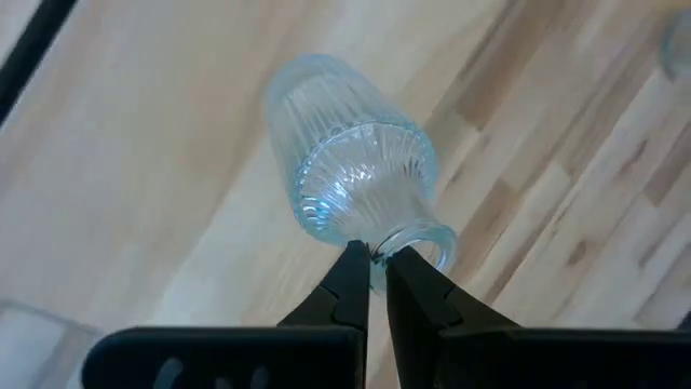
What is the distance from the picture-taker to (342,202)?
12.3 cm

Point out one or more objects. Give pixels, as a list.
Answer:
- clear vase [351,162]

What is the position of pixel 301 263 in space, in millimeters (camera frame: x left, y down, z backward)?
(31, 45, -239)

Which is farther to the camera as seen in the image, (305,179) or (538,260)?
(538,260)

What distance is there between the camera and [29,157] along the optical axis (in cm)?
17.6

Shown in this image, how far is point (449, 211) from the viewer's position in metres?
0.322

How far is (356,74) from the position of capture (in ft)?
0.714

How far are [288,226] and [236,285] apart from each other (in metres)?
0.052

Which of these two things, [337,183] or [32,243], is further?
[32,243]

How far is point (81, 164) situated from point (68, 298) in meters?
0.079

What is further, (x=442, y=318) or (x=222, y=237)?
(x=222, y=237)

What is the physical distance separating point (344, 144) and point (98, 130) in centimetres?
14.4

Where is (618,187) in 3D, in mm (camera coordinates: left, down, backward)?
(-298, -11, -381)

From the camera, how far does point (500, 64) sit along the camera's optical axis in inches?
11.79

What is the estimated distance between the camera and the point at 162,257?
0.210 meters

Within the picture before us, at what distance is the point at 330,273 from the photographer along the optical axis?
0.080 meters

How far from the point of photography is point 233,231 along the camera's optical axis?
0.719 ft

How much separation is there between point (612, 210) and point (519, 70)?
8.22 inches
